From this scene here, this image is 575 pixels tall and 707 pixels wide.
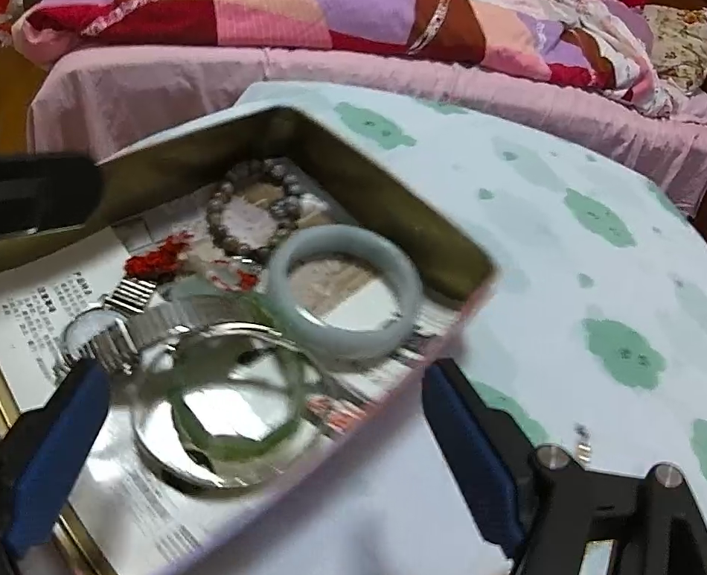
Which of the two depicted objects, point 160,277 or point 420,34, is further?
point 420,34

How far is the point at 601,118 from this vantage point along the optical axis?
960 mm

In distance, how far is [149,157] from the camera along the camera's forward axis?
0.189 metres

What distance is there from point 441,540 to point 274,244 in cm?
15.8

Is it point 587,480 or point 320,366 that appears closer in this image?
point 587,480

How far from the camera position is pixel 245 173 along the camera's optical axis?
24.4 cm

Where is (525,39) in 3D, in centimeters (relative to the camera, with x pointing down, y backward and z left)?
(-56.2, -91.5, -43.6)

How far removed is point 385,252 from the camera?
230 mm

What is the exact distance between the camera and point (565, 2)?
1201 mm

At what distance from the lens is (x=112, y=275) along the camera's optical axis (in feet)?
0.619

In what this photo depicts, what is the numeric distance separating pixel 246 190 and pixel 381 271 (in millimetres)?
89

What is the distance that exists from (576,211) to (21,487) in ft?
1.176

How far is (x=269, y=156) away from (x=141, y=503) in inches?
7.89

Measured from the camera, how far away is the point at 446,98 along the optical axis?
830mm

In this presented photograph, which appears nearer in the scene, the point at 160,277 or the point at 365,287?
the point at 160,277

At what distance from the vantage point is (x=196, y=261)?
19.9 cm

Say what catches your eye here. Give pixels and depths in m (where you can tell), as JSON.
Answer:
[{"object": "thin silver ring", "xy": [231, 409]}, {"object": "bead bracelet", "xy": [250, 211]}, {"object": "steel watch", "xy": [116, 331], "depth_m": 0.148}, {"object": "pale jade bangle", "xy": [350, 290]}, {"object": "metal tin", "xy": [455, 249], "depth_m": 0.215}]

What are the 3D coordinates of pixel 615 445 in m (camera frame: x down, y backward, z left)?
(0.085, -0.204, -0.143)
